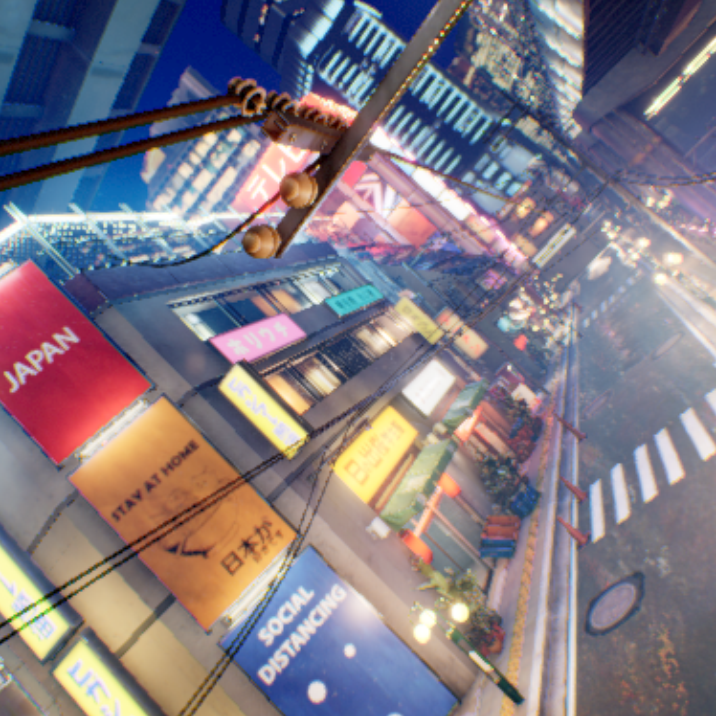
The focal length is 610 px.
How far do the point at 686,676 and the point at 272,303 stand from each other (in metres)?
16.3

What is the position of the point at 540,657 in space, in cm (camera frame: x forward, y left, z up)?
(1183, -338, -561)

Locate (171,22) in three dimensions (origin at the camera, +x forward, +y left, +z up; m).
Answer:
(27.60, 8.71, 15.56)

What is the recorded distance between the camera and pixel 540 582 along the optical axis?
569 inches

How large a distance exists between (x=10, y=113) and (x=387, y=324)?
18041 millimetres

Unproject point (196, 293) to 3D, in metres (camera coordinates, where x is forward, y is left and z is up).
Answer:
(17.34, 4.71, 1.86)

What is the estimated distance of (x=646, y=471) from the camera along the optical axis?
602 inches

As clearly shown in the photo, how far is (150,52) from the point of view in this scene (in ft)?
90.9

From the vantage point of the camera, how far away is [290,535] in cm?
1320

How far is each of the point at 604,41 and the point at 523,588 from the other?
877 inches

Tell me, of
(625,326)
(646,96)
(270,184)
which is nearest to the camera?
(625,326)

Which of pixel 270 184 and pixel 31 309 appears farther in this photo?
pixel 270 184

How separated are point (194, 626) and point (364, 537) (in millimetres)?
4179

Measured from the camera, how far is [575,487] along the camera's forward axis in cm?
1730

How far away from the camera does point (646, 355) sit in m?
23.6

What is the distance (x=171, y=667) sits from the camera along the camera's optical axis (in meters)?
12.5

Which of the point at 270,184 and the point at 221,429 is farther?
the point at 270,184

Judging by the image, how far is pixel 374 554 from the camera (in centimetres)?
1401

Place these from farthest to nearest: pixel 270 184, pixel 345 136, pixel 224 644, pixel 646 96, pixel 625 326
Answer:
pixel 270 184 > pixel 646 96 > pixel 625 326 > pixel 224 644 > pixel 345 136

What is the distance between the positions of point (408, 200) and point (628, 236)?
22.0m

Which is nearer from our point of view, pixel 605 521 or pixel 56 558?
pixel 56 558

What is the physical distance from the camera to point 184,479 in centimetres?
1312

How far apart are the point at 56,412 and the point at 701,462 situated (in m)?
13.8
